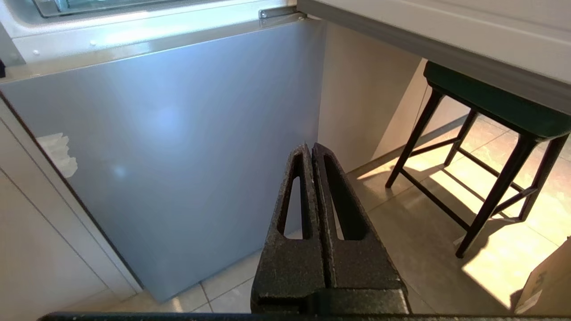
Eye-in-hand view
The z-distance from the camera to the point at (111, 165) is 575 mm.
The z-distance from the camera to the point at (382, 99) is 1058 mm.
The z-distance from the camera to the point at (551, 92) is 316 mm.
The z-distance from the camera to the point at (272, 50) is 624 mm.
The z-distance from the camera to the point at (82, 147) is 528 mm.
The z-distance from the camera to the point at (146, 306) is 941 mm.
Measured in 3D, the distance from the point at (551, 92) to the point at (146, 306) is 1122 mm.
